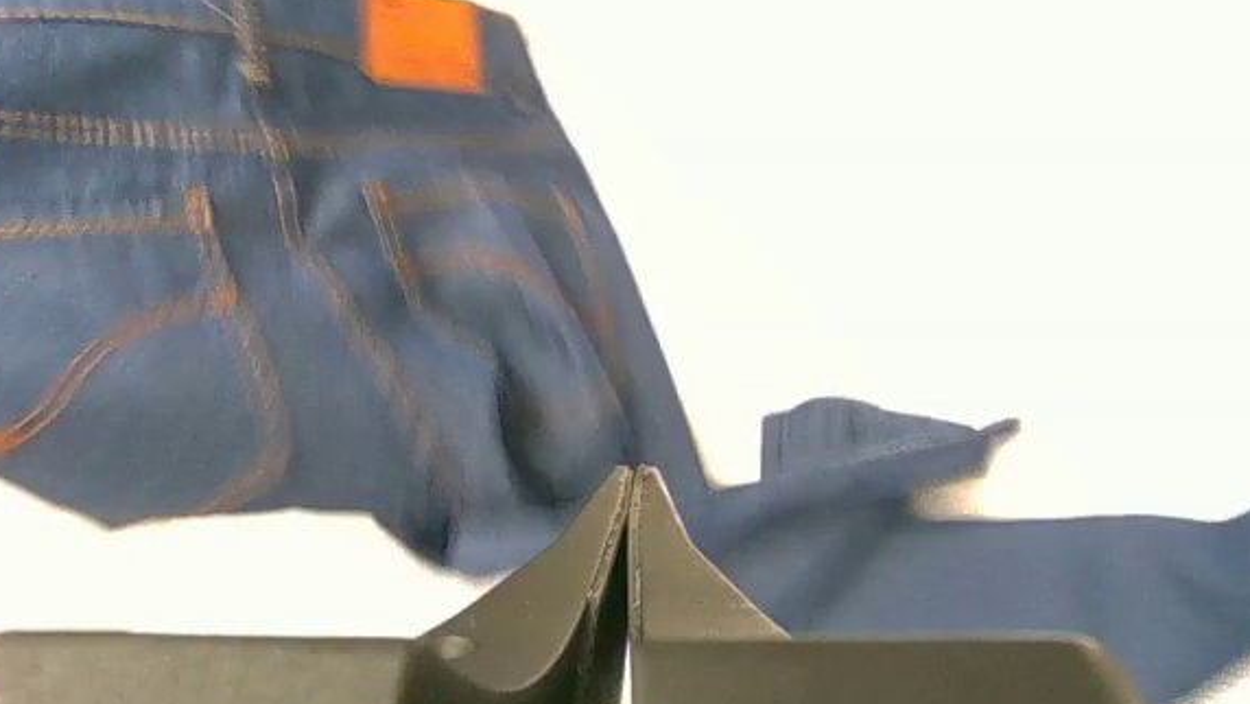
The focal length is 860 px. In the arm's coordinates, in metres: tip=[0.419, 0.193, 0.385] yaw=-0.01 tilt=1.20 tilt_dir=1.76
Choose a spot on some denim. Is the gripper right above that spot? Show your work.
Denim: pixel (278, 280)
Spot straight below the gripper: (955, 573)
Error right in the image ≈ -0.318 m
Error up in the image ≈ 0.154 m
Image right, in the arm's axes = (cos(yaw), sin(yaw)) = (cos(-0.01), sin(-0.01)) = (1.000, -0.010)
Image up, in the arm's axes = (-sin(yaw), cos(yaw)) = (0.010, 1.000)
Move = error right * image right + error up * image up = -0.318 * (1.000, -0.010) + 0.154 * (0.010, 1.000) = (-0.316, 0.157) m
New position = tip + move = (0.419, 0.193) + (-0.316, 0.157) = (0.103, 0.350) m
Distance to move = sqrt((-0.316)^2 + 0.157^2) = 0.353 m
Lined up (within 0.02 m)? 0.353 >= 0.02, so no
